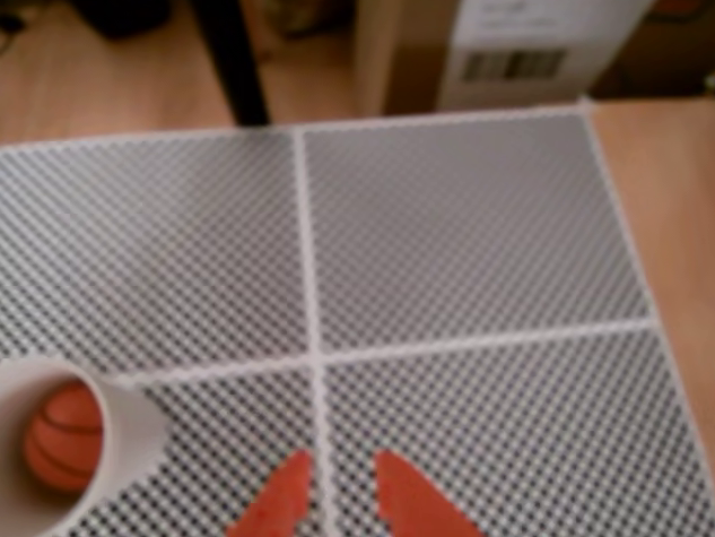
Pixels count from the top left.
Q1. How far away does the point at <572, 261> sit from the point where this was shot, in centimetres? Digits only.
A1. 34.7

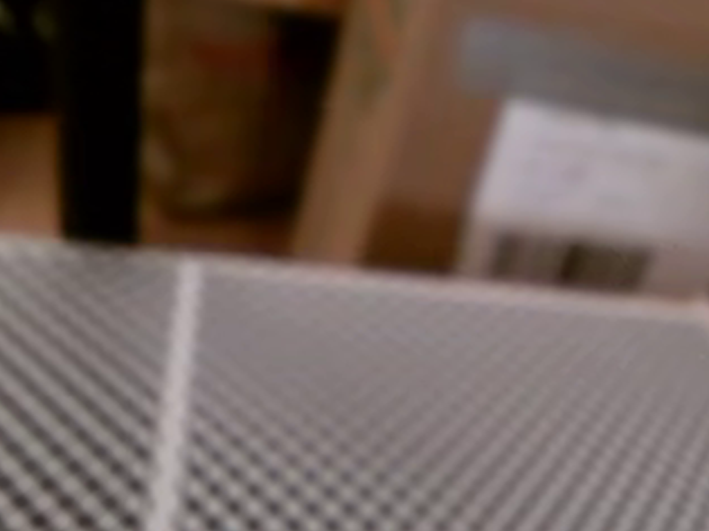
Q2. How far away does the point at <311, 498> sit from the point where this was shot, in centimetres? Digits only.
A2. 27.8

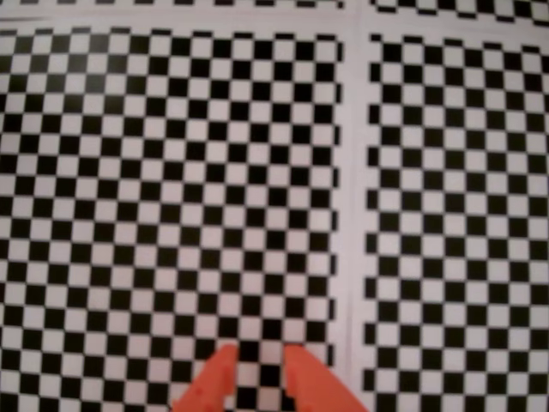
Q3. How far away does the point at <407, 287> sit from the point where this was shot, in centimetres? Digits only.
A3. 9.3

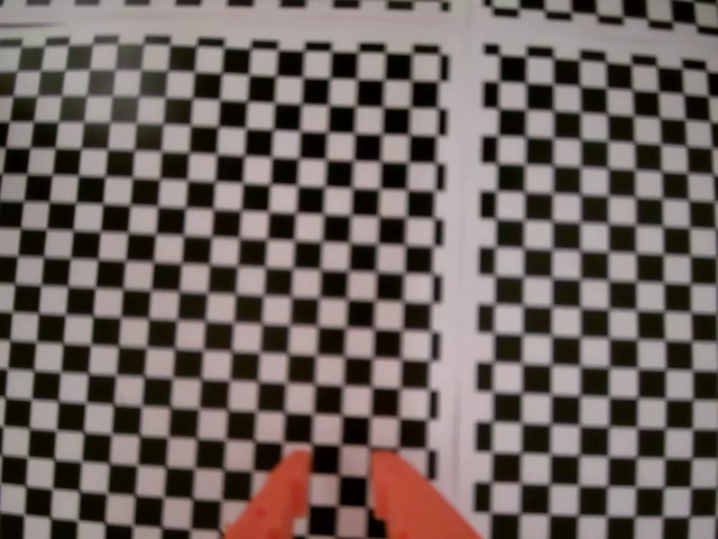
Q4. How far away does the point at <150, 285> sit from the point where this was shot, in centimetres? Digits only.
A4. 9.5

